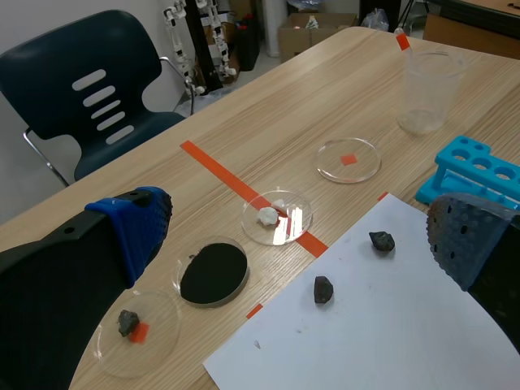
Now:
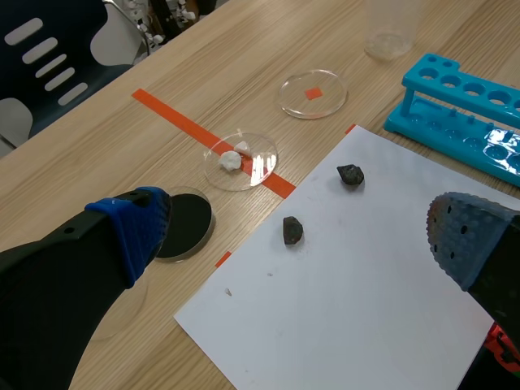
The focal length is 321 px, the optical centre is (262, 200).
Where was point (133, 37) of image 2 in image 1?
[178, 87]
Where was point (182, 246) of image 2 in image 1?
[216, 294]
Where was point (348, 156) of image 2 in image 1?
[379, 222]
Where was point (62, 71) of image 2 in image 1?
[114, 114]
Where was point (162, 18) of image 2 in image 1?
[206, 72]
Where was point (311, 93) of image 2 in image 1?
[346, 159]
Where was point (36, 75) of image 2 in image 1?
[92, 117]
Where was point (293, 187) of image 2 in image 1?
[326, 247]
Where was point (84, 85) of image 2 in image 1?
[131, 128]
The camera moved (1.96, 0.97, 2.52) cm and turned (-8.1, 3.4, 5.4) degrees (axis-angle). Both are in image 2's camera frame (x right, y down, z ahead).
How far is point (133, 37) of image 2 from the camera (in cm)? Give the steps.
Match in image 1: (178, 87)
Lens distortion: small
With the camera's turn undone = (178, 87) rotated by (8.1, -3.4, -5.4) degrees = (138, 41)
Disparity in x = 138 - 133 = 5 px, too small to triangulate
Depth by eye: about 178.9 cm
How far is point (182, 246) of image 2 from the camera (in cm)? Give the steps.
Match in image 1: (216, 294)
Lens distortion: small
With the camera's turn undone = (216, 294) rotated by (8.1, -3.4, -5.4) degrees = (205, 252)
Disparity in x = 205 - 182 = 23 px
Pixels from centre = 205 - 262 = -57 px
Depth = (focal length * move right - pixels from centre * move ahead) / disparity = (321 * 1.96 - (-57) * 2.52) / 23 = (629.16 - (-143.64)) / 23 = 772.8 / 23 = 33.6 cm
